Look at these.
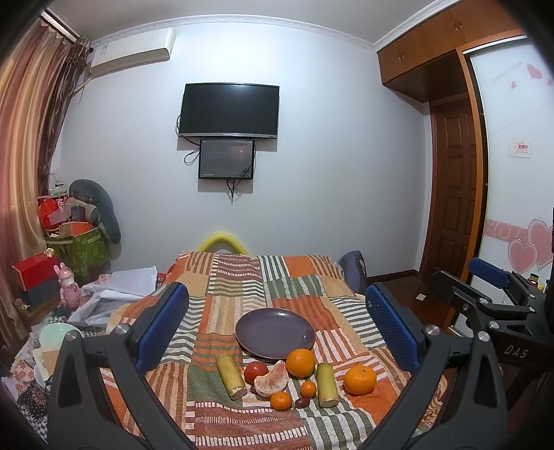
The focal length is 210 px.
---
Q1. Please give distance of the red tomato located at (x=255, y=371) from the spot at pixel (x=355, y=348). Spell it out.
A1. two hundred fifty-five millimetres

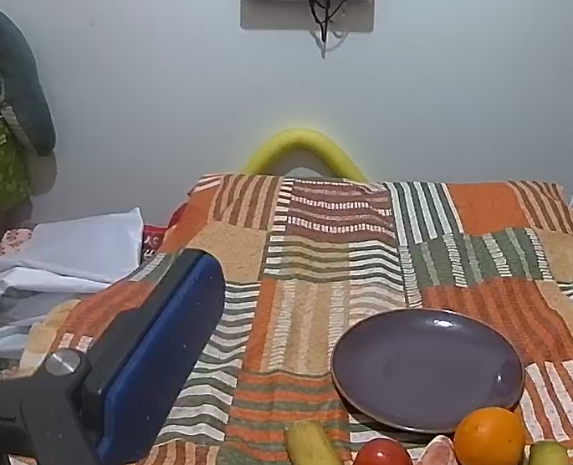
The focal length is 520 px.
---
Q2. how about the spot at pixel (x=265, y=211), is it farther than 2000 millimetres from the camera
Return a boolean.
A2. false

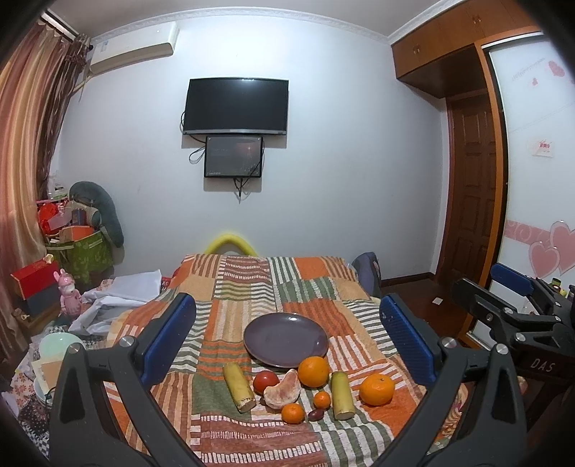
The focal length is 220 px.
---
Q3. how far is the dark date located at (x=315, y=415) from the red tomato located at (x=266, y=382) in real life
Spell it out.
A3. one hundred four millimetres

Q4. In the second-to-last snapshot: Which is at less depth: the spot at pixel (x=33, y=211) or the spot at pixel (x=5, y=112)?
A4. the spot at pixel (x=5, y=112)

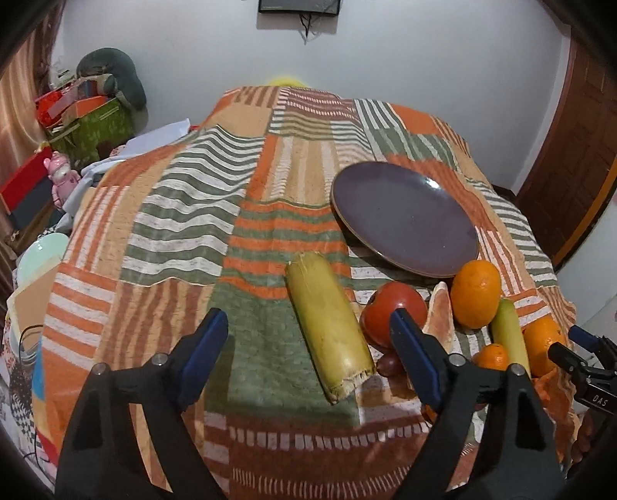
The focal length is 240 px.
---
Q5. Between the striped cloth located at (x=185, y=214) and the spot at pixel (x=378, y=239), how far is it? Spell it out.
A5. one hundred ninety-nine millimetres

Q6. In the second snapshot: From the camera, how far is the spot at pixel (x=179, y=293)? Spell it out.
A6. one hundred fifteen millimetres

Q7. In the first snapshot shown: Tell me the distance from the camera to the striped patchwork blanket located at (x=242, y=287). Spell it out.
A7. seven hundred six millimetres

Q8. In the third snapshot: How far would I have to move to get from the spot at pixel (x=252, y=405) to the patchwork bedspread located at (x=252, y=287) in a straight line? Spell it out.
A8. four hundred fifty-four millimetres

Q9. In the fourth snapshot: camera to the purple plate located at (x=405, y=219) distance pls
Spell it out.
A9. two hundred sixty-four millimetres

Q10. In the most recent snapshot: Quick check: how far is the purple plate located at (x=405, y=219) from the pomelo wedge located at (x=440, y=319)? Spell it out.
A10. one hundred thirty-nine millimetres

